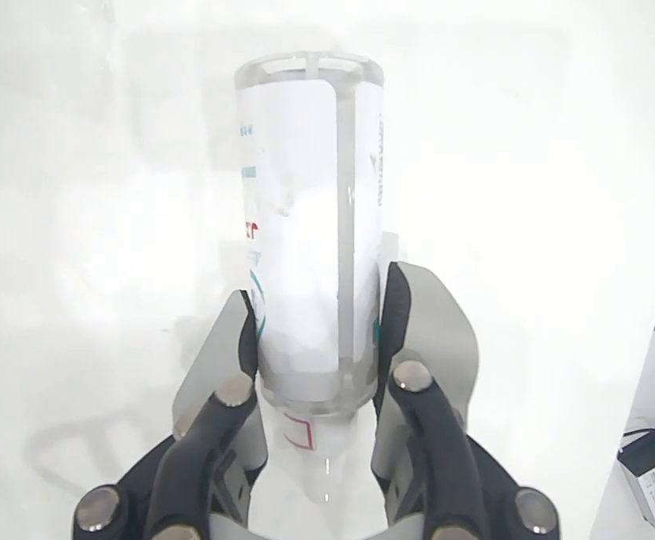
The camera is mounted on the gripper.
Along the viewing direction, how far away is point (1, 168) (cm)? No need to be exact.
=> 13 centimetres
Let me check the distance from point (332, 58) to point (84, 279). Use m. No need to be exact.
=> 0.12 metres
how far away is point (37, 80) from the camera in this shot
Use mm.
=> 124 millimetres
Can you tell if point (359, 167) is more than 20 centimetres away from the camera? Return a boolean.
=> False
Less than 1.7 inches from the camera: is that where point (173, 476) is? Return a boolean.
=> False
